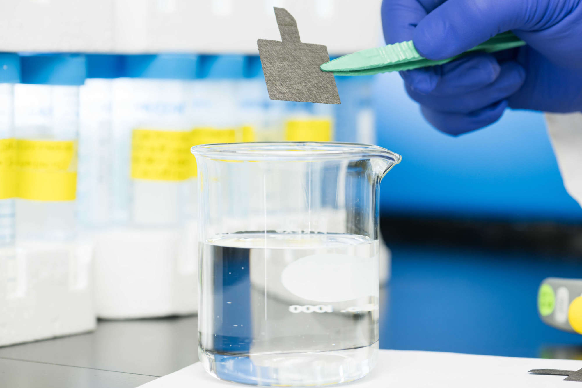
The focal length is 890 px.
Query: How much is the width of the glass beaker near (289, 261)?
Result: approx. 6.8 cm
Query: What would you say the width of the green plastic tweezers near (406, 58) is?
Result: approx. 1.1 cm
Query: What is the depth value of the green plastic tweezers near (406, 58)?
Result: approx. 38.0 cm
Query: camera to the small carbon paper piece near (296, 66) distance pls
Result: approx. 34.9 cm
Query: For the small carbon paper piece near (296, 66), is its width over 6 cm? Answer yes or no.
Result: no
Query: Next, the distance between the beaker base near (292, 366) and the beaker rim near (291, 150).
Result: approx. 8.1 cm
